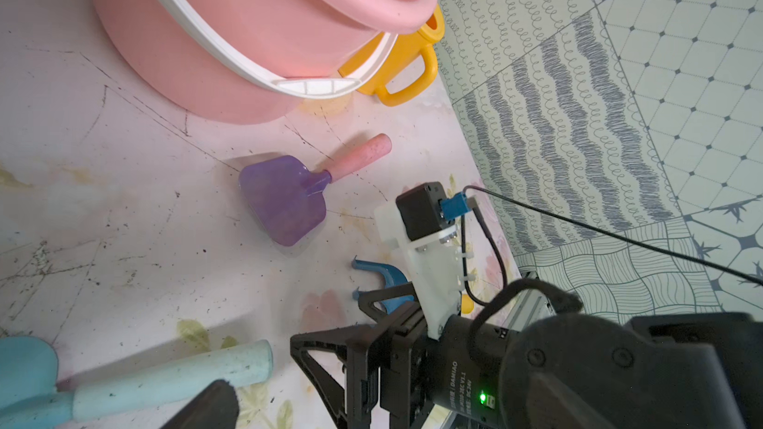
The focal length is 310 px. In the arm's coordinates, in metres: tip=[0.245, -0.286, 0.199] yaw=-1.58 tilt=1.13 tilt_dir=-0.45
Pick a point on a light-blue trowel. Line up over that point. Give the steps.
Light-blue trowel: pixel (16, 396)
Spot straight below the gripper: (208, 396)
Gap right in the image ≈ -0.092 m
Gap up in the image ≈ 0.000 m
Image right, in the arm's axes = (cos(yaw), sin(yaw)) = (cos(-1.58), sin(-1.58)) = (-0.009, -1.000)
Image up, in the arm's axes = (-sin(yaw), cos(yaw)) = (1.000, -0.009)
Move = gap right × image right + gap up × image up = -0.092 × (-0.009, -1.000) + 0.000 × (1.000, -0.009) = (0.001, 0.092) m
New position = tip + move = (0.245, -0.286) + (0.001, 0.092) = (0.246, -0.194) m
Distance to move = √(0.001² + 0.092²) = 0.092 m
Lined up before the move (within 0.02 m)? 0.092 ≥ 0.02, so no
